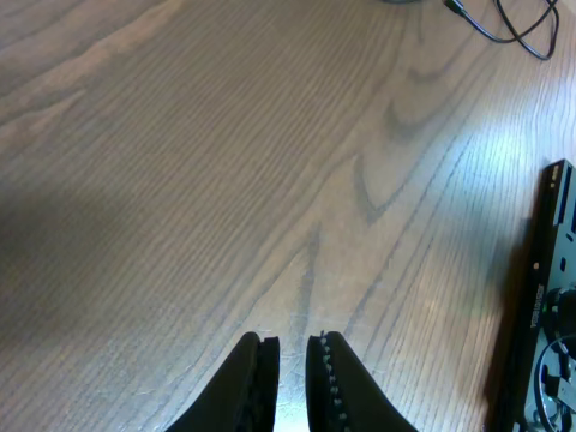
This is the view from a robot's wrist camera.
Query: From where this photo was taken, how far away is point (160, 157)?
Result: 0.26m
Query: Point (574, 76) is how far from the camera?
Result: 0.55m
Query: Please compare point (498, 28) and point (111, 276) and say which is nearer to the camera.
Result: Point (111, 276)
